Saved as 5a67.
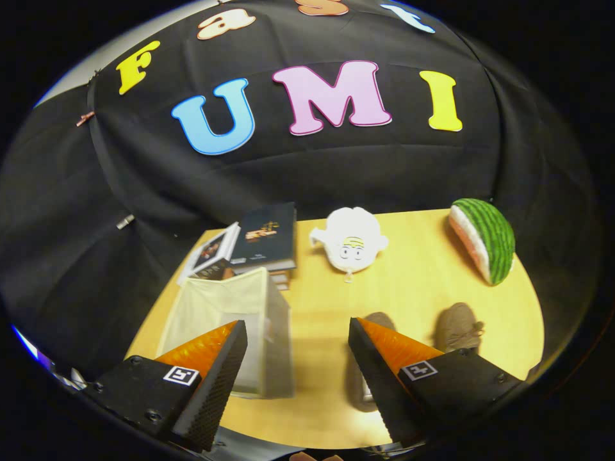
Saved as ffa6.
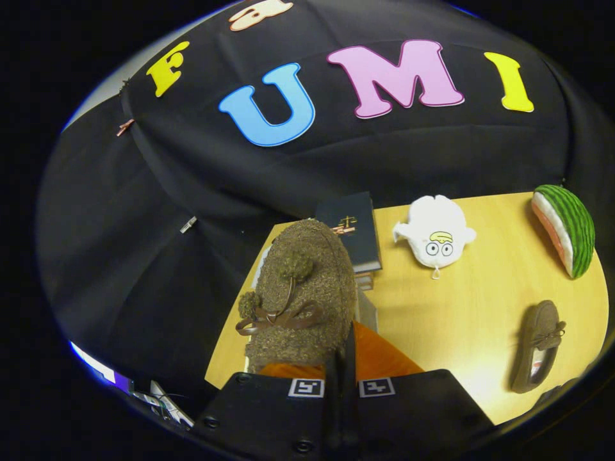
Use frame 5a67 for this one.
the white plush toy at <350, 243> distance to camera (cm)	48.5
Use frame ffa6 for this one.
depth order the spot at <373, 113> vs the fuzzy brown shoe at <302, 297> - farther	spot at <373, 113>
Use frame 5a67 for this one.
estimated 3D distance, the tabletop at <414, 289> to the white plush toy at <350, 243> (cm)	19.9
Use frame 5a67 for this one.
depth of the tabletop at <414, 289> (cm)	42.9
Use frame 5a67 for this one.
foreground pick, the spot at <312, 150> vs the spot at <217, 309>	spot at <217, 309>
